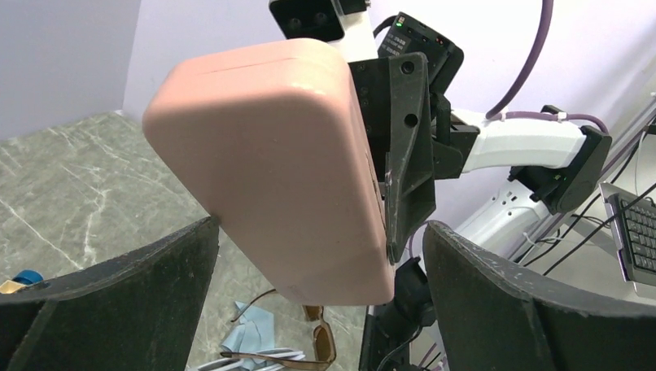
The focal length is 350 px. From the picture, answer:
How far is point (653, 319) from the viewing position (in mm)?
42

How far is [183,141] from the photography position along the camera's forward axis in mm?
111

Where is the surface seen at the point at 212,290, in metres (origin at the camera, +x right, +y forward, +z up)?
(-0.177, 0.539, -0.161)

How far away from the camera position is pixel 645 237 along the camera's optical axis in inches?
23.01

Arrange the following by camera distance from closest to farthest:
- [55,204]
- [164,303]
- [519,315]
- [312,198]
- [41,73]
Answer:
[519,315] → [164,303] → [312,198] → [55,204] → [41,73]

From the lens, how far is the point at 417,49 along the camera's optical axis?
285mm

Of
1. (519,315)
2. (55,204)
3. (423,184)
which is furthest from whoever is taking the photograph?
(55,204)

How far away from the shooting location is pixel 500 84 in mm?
691

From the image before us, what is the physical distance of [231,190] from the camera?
12.9 centimetres

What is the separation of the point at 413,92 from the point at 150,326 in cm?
17.4

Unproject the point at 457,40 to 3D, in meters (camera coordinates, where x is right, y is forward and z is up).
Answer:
(0.250, 0.673, 0.282)

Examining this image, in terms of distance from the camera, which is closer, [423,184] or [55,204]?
[423,184]

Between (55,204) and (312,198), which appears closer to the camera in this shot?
(312,198)

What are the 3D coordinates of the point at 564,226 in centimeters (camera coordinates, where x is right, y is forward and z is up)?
(51.4, 74.9, -8.9)

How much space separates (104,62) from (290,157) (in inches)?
32.27

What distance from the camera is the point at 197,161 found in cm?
11.7

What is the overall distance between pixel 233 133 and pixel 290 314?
51.0 centimetres

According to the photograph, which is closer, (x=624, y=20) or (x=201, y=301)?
(x=201, y=301)

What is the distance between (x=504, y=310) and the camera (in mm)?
77

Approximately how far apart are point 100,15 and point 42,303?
80.9cm

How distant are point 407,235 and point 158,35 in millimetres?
804

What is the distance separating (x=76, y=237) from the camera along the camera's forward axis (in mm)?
514

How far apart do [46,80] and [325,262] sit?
0.729 m
